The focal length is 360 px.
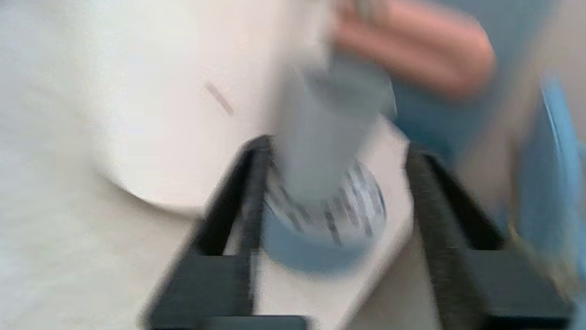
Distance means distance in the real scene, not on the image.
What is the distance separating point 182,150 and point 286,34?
0.130m

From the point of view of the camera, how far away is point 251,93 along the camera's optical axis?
0.975 feet

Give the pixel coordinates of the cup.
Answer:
[321,134]

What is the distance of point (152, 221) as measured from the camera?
34.2 cm

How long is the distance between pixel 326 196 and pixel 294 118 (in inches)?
3.56

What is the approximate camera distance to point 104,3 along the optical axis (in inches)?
9.65

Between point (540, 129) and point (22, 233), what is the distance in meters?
0.802

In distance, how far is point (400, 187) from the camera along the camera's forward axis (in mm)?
454

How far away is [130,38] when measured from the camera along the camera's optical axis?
0.837ft

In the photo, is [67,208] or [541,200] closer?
[67,208]

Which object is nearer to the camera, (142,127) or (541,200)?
(142,127)

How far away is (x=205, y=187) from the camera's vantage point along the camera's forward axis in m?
0.334

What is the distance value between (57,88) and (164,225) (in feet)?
0.950

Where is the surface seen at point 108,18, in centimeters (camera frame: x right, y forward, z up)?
(-12.7, 25.1, 10.1)

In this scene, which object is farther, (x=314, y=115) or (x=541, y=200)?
(x=541, y=200)

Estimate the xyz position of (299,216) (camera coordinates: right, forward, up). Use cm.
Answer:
(0.6, 32.1, -4.5)

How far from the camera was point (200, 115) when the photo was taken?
0.955ft

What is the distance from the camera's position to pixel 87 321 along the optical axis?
0.857 ft
